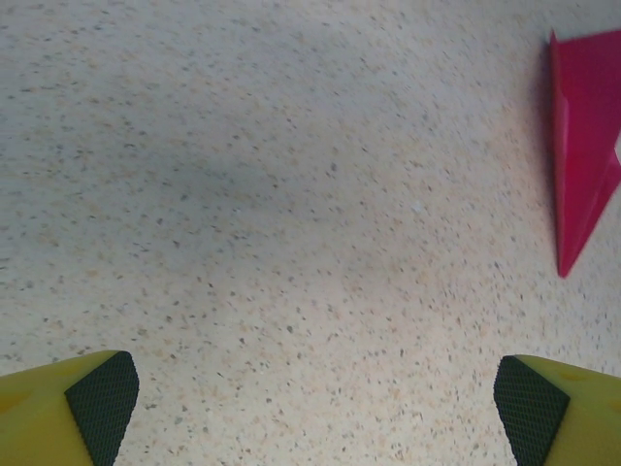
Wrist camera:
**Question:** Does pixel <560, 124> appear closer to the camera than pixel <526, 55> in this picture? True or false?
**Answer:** true

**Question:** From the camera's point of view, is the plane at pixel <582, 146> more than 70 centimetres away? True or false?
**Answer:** false

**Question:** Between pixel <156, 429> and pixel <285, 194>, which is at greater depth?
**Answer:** pixel <285, 194>

